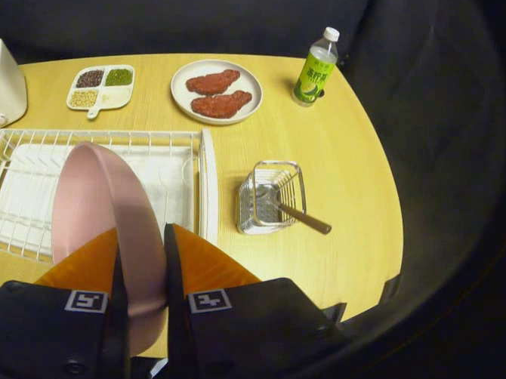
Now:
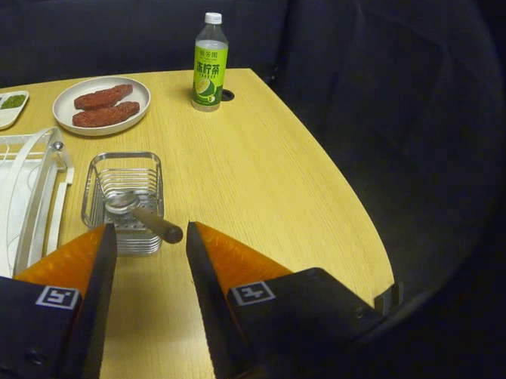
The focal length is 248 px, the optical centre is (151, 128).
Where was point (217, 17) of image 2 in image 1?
[334, 34]
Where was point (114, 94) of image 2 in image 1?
[224, 80]
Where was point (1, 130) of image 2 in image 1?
[114, 110]
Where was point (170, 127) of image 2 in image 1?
[277, 121]
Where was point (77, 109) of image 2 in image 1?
[192, 93]
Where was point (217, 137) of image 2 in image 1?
[313, 133]
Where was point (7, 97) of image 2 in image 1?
[109, 70]
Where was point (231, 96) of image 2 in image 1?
[323, 93]
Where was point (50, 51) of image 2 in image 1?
[149, 25]
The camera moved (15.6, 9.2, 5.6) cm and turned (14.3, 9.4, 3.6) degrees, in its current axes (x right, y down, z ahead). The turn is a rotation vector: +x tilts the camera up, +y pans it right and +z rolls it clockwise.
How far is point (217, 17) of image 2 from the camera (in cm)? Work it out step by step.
In image 1: (334, 34)
Lens distortion: too large to triangulate
Depth by eye: about 37.4 cm
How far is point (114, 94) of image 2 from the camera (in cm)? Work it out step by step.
In image 1: (224, 80)
Lens distortion: too large to triangulate
Depth by eye: about 52.6 cm
